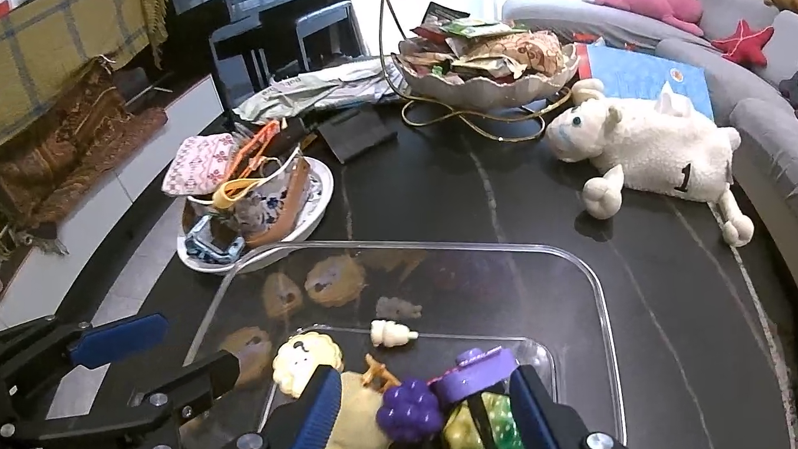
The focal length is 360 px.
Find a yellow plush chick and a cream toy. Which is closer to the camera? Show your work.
Yellow plush chick: at (355, 439), depth: about 19.5 cm
Cream toy: at (384, 333), depth: about 27.2 cm
Compare the depths: 19.5 < 27.2
Closer: yellow plush chick
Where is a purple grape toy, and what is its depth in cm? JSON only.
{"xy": [411, 415], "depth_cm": 19.4}
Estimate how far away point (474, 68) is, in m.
0.409
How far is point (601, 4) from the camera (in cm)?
147.4
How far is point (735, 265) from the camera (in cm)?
30.4
